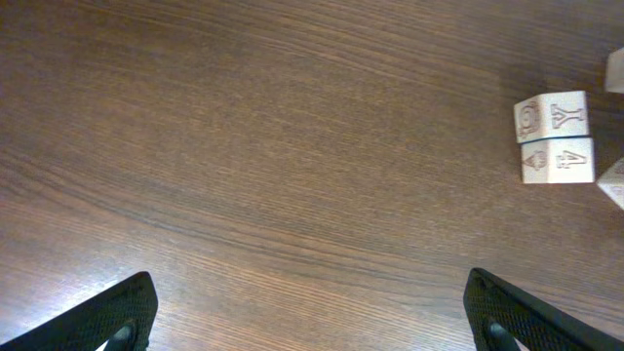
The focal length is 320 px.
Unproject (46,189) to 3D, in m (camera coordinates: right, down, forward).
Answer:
(-0.224, 0.011, 0.263)

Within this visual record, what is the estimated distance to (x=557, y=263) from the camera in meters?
0.24

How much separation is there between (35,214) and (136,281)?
0.842 ft

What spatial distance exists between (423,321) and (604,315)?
0.13 meters

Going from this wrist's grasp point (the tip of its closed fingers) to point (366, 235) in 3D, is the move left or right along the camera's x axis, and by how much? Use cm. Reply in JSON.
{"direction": "right", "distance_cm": 4.3}

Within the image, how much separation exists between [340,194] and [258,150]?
0.243 ft

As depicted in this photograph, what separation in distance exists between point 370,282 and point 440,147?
0.12 m

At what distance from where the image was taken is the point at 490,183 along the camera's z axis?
24.4 cm

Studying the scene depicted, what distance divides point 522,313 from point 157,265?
0.26 metres

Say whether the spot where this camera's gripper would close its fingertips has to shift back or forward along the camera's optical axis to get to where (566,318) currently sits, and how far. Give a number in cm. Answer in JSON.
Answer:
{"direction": "back", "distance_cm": 2.6}

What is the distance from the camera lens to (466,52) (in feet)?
0.82

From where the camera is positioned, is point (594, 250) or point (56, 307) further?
point (56, 307)

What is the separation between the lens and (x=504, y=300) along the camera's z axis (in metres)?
0.08

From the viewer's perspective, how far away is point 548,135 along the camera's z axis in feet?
0.70

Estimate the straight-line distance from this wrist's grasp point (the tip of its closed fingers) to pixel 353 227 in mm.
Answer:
157

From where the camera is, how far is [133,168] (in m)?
0.26

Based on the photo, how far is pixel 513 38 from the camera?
0.25 meters

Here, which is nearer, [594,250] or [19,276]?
[594,250]

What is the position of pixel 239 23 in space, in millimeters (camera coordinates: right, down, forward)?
(-61, -125, 260)

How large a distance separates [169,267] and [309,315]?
4.70 inches

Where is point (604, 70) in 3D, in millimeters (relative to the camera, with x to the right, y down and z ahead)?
(226, -81, 242)

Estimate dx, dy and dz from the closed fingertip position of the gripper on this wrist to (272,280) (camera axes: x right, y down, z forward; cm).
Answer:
(-3.1, 4.9, 15.5)

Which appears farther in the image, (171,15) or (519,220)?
(171,15)

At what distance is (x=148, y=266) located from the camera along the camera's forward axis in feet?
0.84

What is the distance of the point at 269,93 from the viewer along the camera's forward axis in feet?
0.84
